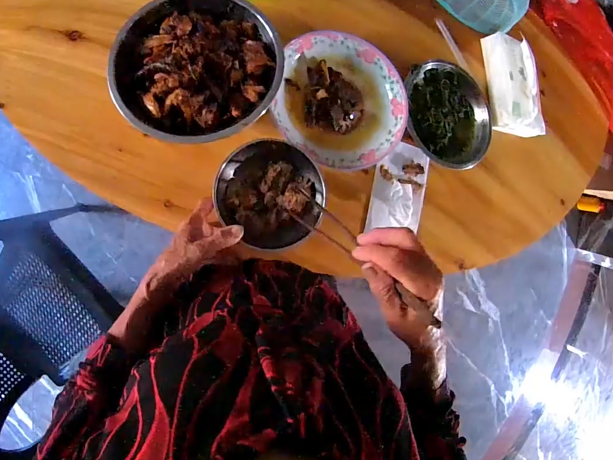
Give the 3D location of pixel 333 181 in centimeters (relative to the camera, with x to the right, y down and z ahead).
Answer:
(4.0, -6.8, 50.9)

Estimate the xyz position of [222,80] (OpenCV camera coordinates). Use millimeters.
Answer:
(-93, -187, 410)

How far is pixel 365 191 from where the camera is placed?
0.52 metres

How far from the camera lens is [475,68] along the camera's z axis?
547mm

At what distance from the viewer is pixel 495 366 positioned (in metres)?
1.54

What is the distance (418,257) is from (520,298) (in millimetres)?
1584

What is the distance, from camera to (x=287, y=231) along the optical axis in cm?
46.6

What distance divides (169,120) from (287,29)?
0.24m

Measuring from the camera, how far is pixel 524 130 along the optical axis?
1.694 ft

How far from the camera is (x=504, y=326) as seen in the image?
1513mm

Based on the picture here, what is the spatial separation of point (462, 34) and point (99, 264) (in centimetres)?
128.6

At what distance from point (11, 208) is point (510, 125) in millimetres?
1577

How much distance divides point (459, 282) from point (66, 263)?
1397mm

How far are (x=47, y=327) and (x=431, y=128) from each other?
1023 millimetres

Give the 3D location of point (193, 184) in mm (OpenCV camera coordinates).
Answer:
(-151, -63, 474)

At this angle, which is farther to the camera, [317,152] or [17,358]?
[17,358]

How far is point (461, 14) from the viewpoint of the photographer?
1.715 ft

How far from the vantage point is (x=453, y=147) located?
0.54 meters

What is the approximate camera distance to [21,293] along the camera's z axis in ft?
2.41
